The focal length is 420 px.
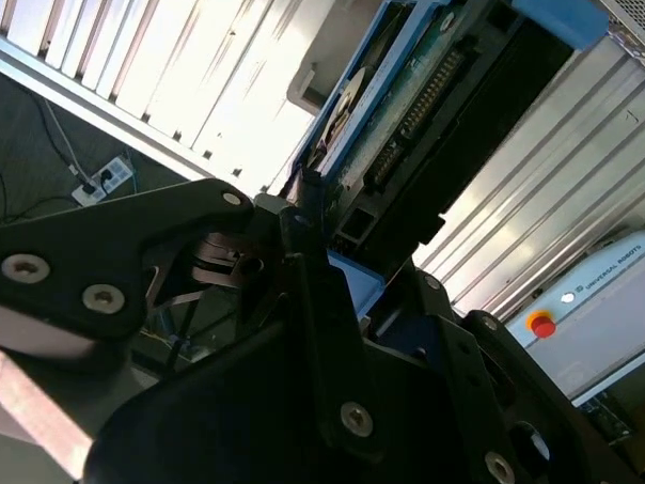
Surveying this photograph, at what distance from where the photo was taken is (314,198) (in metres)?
0.14

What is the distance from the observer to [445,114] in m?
0.11

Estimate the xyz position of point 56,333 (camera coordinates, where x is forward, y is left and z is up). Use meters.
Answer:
(0.063, 0.041, -0.014)

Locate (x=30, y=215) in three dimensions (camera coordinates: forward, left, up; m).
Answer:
(1.472, 1.037, 0.095)

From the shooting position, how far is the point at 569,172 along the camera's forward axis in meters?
0.52

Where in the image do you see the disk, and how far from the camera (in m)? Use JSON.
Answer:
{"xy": [405, 103], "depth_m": 0.118}

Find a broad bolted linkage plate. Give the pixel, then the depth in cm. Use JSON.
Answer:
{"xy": [116, 258], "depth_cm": 7.8}

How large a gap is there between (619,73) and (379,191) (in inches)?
19.07

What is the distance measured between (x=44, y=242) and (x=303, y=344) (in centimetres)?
5.0

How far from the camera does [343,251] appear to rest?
13.1 cm

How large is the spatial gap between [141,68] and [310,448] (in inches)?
19.19

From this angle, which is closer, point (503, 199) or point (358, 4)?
point (358, 4)

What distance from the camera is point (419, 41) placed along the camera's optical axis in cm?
13.3

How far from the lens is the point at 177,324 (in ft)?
4.74

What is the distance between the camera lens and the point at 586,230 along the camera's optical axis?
559 millimetres

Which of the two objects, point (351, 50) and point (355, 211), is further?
point (351, 50)

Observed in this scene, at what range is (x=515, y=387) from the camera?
10.7cm

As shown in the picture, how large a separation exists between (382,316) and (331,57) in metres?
0.38

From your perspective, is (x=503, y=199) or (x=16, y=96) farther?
(x=16, y=96)
